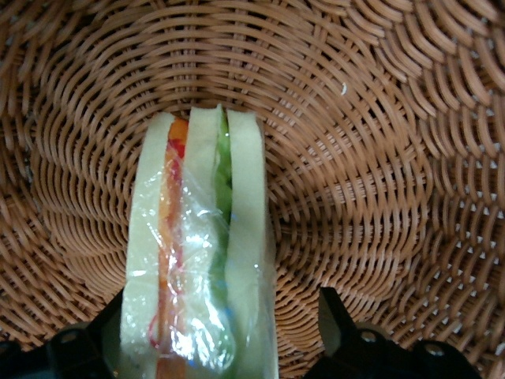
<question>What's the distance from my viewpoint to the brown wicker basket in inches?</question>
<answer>5.2</answer>
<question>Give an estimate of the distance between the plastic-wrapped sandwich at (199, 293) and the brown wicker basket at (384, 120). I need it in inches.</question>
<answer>4.1</answer>
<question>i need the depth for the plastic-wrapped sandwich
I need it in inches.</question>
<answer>3.9</answer>
